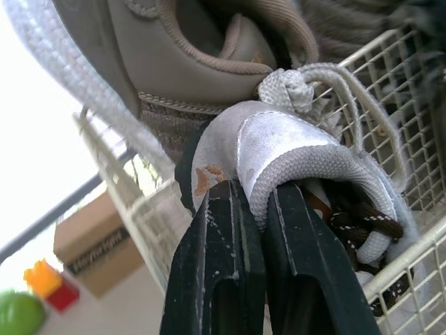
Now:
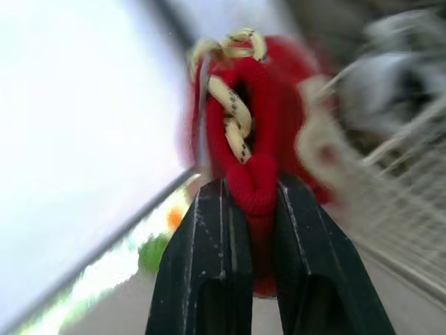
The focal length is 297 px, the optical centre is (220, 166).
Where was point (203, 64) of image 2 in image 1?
moved
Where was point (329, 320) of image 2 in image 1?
on the gripper
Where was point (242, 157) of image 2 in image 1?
moved
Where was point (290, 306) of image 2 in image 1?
on the gripper
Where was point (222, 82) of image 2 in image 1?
moved
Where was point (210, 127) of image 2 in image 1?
moved
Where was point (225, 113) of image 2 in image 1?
moved
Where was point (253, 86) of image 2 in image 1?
moved
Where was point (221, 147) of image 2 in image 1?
moved
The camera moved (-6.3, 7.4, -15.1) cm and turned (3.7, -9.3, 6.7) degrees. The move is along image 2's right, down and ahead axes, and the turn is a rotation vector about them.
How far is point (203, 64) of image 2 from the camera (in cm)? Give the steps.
In image 1: it moved, so can't triangulate
Depth ≈ 10.5 cm
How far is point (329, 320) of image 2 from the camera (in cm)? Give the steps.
In image 1: it moves with the camera, so can't triangulate
Depth ≈ 6.1 cm
